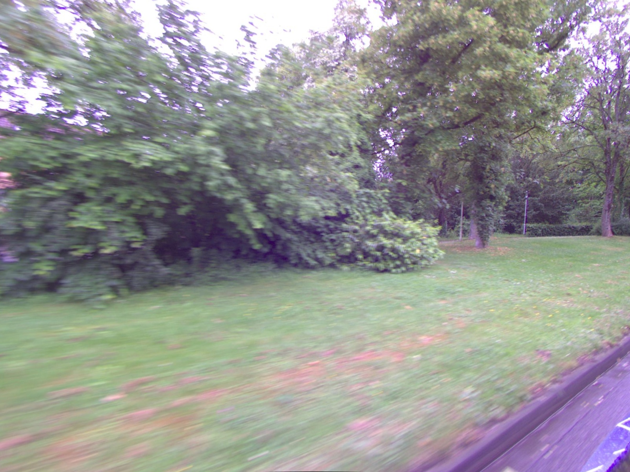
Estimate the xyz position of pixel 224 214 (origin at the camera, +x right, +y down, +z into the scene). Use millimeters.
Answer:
(-1894, -445, 8213)

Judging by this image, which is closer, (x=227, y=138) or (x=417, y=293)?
(x=227, y=138)

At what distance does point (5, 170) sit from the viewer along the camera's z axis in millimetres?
6254

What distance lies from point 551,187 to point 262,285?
40882 millimetres

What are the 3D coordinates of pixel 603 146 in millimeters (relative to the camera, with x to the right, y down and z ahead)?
(21994, -6592, 29688)

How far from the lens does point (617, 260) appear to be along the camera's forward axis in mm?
14278

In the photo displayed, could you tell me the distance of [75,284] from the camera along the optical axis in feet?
20.2

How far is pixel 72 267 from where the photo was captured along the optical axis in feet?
20.8

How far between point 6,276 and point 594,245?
23525 millimetres

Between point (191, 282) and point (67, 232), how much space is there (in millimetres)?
2409

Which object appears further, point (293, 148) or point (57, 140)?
point (293, 148)

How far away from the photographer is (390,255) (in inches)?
416

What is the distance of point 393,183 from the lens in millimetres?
13616

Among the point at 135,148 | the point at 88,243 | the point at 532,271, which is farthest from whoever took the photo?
the point at 532,271

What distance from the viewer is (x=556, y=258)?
14093mm

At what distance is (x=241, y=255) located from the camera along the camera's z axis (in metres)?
10.0

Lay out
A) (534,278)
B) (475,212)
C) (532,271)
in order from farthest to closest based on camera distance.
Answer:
(475,212), (532,271), (534,278)

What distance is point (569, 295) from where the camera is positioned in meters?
7.56

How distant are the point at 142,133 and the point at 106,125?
66 cm

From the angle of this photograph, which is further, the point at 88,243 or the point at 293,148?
the point at 293,148

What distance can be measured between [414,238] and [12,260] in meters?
8.47

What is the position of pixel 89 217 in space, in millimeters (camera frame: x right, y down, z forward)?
(-3320, -264, 5759)

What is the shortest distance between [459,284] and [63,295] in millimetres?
7500
